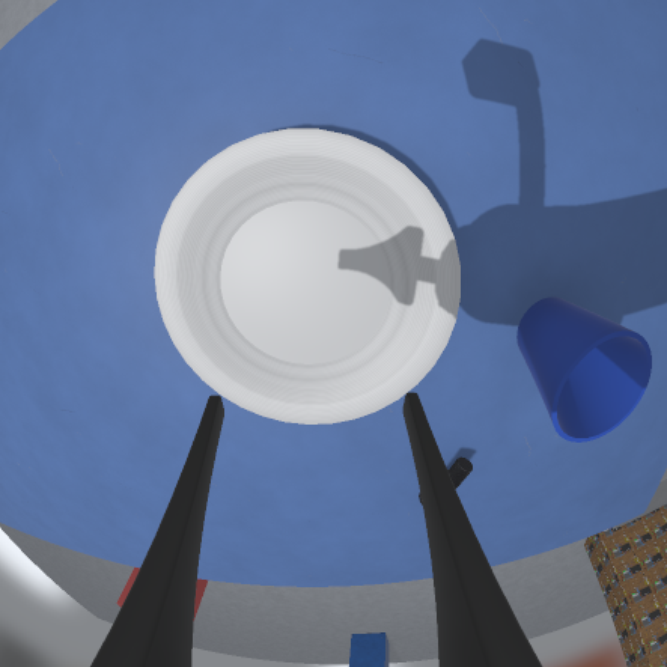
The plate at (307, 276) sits 216 millimetres from the camera.
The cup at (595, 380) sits 193 millimetres from the camera.
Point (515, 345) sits 232 millimetres from the camera.
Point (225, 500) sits 320 millimetres from the camera.
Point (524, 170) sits 184 millimetres from the camera.
